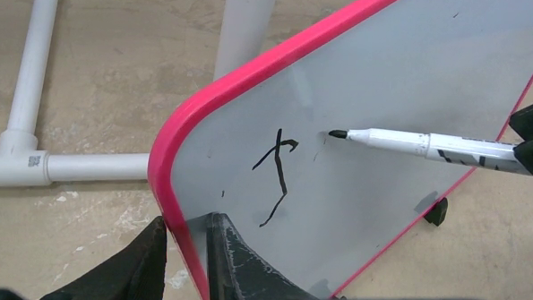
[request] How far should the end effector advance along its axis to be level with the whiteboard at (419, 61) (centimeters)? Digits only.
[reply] 7
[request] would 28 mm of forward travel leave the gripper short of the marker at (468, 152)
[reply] no
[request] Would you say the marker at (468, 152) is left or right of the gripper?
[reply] right
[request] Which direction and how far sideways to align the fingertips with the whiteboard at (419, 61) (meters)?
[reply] right 0.10
